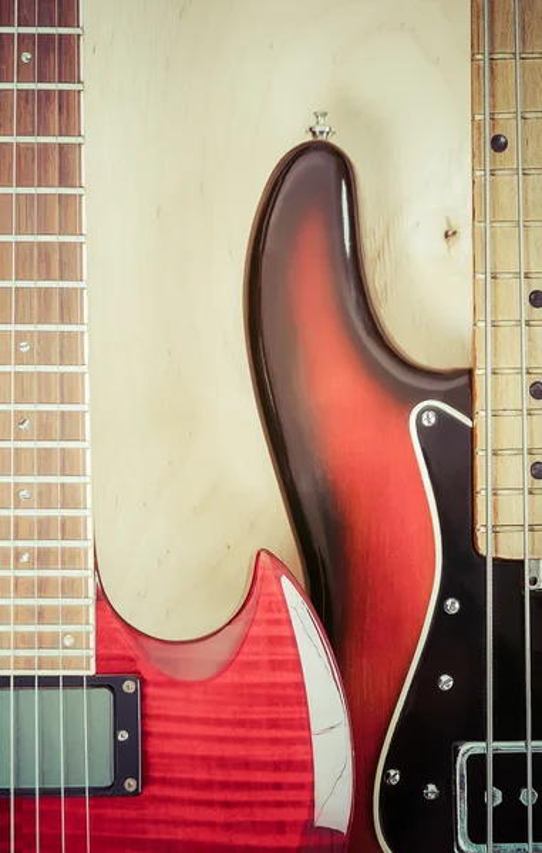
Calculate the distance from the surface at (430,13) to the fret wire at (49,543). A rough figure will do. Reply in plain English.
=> Straight-line distance, the surface at (430,13) to the fret wire at (49,543): 29 centimeters.
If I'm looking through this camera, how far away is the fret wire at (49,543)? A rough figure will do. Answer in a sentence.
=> The fret wire at (49,543) lies at roughly 56 centimeters from the camera.
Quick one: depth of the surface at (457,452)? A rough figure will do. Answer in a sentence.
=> In this image, the depth of the surface at (457,452) is roughly 57 centimeters.
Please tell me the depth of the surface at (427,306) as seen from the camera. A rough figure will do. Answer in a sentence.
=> In this image, the depth of the surface at (427,306) is roughly 58 centimeters.
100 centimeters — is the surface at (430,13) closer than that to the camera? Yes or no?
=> Yes
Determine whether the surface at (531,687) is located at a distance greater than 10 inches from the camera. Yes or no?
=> Yes
